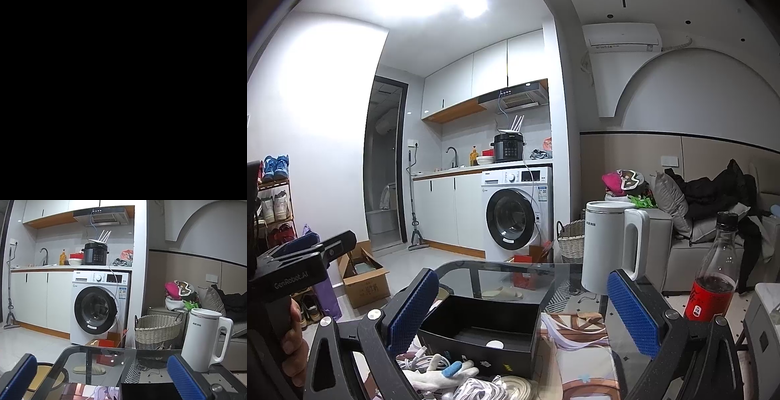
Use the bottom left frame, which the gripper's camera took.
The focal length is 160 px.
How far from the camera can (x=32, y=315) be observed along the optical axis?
1880 millimetres

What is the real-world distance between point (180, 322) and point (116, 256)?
4.097 feet

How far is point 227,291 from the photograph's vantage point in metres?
1.835

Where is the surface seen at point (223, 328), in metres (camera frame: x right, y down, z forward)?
(0.362, 0.095, 0.473)

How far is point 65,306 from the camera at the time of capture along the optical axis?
175.3cm

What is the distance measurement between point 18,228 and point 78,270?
58.89 inches

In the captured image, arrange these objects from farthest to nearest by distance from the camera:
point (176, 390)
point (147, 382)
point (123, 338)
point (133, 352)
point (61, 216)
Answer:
point (61, 216) → point (123, 338) → point (133, 352) → point (147, 382) → point (176, 390)

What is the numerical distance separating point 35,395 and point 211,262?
7.419 feet

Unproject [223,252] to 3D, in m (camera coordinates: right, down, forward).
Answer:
(1.435, -0.675, 1.804)

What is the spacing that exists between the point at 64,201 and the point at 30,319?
1769mm

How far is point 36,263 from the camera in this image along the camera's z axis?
2368mm

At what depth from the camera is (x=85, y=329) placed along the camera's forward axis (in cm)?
155.0

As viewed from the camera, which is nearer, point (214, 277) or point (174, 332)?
point (174, 332)

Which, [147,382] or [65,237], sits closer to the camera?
[147,382]

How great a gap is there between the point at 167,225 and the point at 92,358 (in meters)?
1.933

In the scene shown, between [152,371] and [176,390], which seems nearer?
[176,390]

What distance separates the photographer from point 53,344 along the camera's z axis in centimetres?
157.3

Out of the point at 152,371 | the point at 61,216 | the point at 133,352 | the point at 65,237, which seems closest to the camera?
the point at 152,371

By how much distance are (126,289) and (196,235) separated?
4.354 feet

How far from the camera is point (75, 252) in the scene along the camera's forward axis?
87.40 inches

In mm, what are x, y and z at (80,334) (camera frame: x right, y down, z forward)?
(-464, 378, 1610)

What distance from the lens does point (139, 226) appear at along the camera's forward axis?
1465 mm

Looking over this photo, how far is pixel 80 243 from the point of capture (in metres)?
2.201
